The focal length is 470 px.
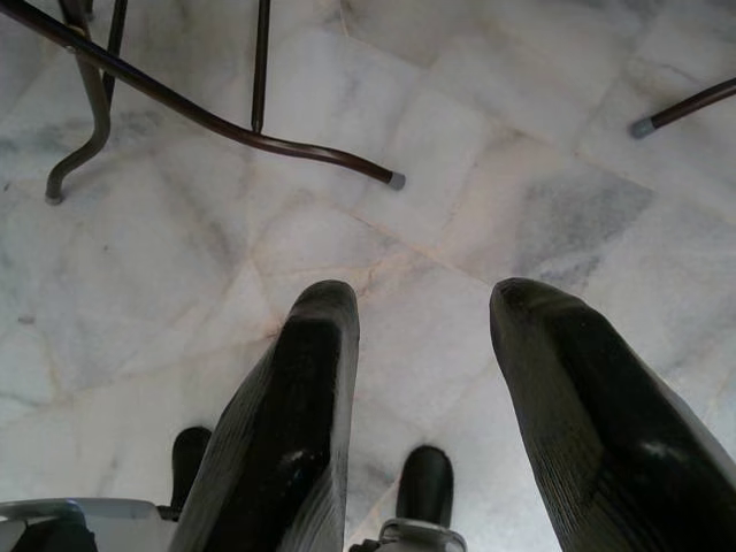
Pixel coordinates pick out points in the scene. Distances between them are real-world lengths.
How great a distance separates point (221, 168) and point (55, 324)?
1.280 ft

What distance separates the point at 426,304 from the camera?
70.5 cm

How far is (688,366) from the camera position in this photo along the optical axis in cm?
63.4

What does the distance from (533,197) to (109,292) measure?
720 millimetres

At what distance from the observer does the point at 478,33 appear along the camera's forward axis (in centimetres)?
84.6

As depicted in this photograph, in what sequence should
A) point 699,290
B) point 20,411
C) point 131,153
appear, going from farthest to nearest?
point 131,153, point 20,411, point 699,290

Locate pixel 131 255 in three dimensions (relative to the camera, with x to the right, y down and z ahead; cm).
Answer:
(-41.6, -3.1, 81.3)

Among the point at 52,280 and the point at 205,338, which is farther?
the point at 52,280

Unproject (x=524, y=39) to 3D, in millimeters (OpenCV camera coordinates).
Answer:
(278, -420, 834)

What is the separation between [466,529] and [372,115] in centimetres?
65.6

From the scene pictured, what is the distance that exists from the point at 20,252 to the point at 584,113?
1.029 m

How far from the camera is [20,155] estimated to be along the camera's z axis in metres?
0.921

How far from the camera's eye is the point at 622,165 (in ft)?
2.373

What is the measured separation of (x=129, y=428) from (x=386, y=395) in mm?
405

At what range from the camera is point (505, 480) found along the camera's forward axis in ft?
2.054

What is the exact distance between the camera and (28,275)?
33.08 inches

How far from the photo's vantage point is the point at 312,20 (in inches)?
35.24

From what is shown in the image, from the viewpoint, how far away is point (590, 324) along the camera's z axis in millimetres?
70

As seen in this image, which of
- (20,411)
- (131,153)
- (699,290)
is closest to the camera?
(699,290)

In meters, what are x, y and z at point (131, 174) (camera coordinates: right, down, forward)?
(-0.444, -0.186, 0.867)

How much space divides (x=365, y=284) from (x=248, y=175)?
293 mm

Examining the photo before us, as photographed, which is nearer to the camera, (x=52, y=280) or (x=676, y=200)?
(x=676, y=200)

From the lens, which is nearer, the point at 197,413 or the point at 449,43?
the point at 197,413
